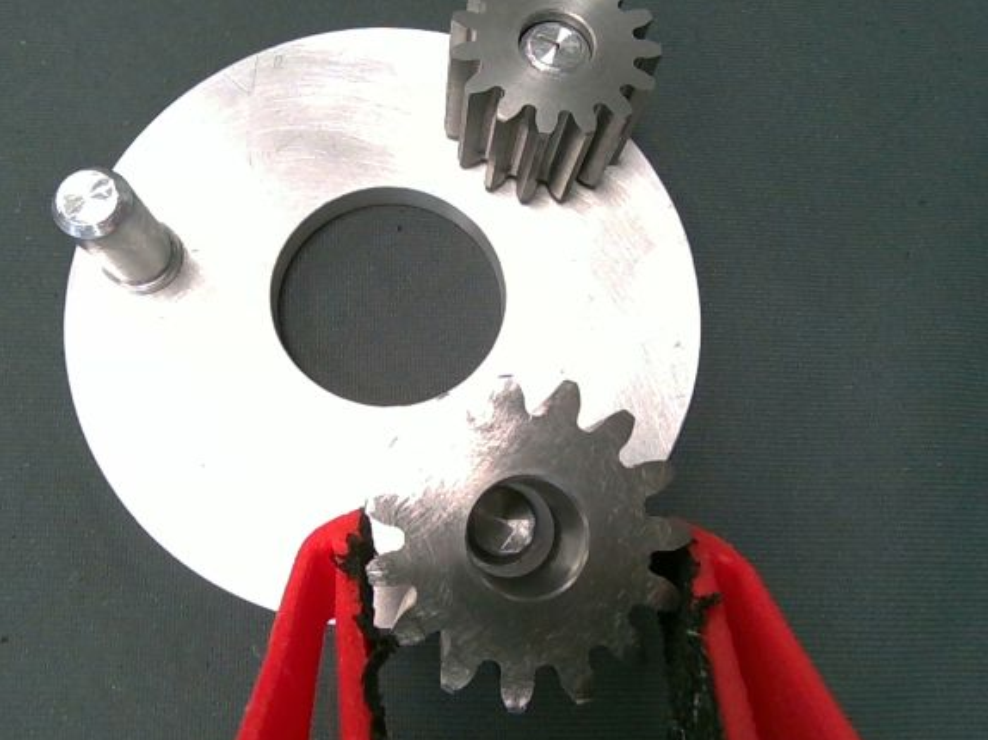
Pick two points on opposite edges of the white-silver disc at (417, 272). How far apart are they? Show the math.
Physical size ≈ 13.2 cm
Edges: (75, 405), (658, 179)
Apparent size = sqrt((658 - 75)^2 + (405 - 179)^2) = 625 px
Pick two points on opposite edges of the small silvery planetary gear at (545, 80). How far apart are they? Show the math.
Physical size ≈ 3.8 cm
Edges: (448, 74), (651, 88)
Apparent size = sqrt((651 - 448)^2 + (88 - 74)^2) = 203 px
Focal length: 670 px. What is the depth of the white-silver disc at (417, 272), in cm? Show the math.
Depth = focal length * physical size / apparent size = 670 * 13.2 / 625 = 14.2 cm
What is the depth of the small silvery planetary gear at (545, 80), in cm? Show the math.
Depth = focal length * physical size / apparent size = 670 * 3.8 / 203 = 12.5 cm
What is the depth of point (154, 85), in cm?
15.8
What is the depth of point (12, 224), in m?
0.148
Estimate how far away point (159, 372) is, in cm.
13.6
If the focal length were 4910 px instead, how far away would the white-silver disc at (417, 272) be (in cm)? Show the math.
Depth = focal length * physical size / apparent size = 4910 * 13.2 / 625 = 103.7 cm
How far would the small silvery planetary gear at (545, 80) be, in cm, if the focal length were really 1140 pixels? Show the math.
Depth = focal length * physical size / apparent size = 1140 * 3.8 / 203 = 21.3 cm
